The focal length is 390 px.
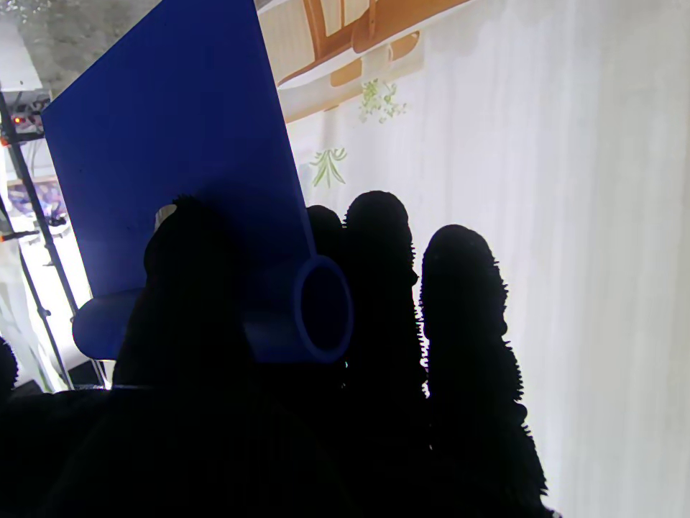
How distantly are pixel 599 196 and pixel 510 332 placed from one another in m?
0.129

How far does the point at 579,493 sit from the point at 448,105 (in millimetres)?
357

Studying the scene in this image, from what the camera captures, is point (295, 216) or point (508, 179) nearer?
point (295, 216)

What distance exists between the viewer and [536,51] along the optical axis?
340 millimetres

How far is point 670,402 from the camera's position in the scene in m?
0.290

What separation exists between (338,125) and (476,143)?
19.8cm

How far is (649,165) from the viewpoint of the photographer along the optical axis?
0.956ft

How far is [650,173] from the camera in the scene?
29.1 cm

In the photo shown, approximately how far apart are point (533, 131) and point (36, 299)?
1.377 metres

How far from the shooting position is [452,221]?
397 mm

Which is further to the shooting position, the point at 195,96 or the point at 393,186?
the point at 393,186

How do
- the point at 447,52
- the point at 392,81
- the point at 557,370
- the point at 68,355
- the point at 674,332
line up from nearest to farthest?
the point at 674,332 < the point at 557,370 < the point at 447,52 < the point at 392,81 < the point at 68,355

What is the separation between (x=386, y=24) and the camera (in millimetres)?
451

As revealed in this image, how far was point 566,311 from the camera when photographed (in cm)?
33.1

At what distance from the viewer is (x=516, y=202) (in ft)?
1.164

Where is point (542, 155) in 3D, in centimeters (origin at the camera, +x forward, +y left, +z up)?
(33.9, -16.0, 8.4)

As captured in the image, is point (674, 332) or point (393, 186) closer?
point (674, 332)

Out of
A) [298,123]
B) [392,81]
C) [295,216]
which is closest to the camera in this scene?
[295,216]

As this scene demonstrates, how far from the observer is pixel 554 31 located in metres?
0.331

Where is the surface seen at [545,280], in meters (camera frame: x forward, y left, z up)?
(0.340, -0.163, -0.017)

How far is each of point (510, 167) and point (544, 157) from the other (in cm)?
2.7

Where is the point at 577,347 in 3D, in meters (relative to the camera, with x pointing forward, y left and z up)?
(0.327, -0.181, -0.070)

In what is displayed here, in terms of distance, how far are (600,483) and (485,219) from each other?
0.754 feet
